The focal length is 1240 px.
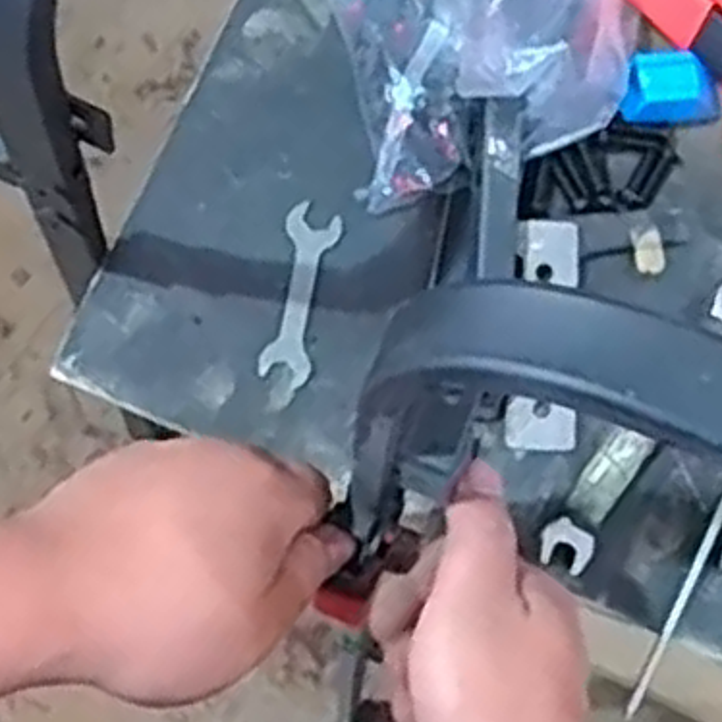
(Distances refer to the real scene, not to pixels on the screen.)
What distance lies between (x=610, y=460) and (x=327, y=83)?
258mm

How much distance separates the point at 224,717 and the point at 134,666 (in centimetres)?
98.5

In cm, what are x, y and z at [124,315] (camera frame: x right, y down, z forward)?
(-12.5, -2.4, 65.6)

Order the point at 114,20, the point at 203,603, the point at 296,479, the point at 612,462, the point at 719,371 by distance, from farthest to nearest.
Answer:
the point at 114,20, the point at 612,462, the point at 296,479, the point at 203,603, the point at 719,371

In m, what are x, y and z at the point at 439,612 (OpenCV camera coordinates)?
(0.027, 0.086, 0.433)

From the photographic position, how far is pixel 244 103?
0.688m

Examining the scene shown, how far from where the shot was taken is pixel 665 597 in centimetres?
62.0

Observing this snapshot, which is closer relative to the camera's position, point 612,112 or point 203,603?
point 203,603

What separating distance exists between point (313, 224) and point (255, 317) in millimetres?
60

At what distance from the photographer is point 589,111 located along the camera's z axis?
645 mm

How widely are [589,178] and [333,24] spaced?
16.9 cm

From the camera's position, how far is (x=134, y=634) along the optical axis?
0.397 meters

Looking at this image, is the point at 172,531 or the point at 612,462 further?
the point at 612,462

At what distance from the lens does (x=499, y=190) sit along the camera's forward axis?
25.42 inches

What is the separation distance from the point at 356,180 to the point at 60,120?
22.4cm

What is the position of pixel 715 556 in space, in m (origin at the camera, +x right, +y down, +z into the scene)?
(0.174, 0.096, 0.614)

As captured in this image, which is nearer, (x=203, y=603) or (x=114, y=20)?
(x=203, y=603)

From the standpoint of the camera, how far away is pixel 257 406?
643 millimetres

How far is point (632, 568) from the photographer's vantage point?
624 millimetres

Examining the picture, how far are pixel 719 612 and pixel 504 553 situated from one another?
209 mm

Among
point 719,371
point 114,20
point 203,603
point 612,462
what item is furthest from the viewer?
point 114,20

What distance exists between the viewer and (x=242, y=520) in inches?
16.74

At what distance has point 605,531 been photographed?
628mm
